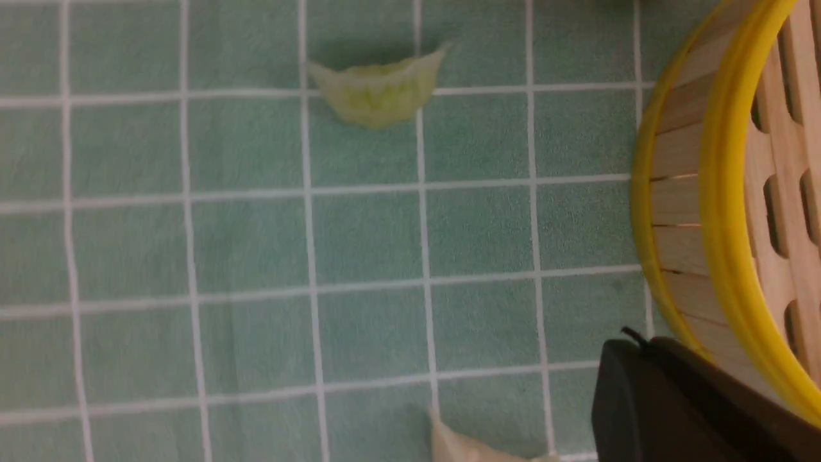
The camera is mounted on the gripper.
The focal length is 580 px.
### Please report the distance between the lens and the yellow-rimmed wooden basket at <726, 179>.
19.0 cm

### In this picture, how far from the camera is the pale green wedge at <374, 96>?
24.3 cm

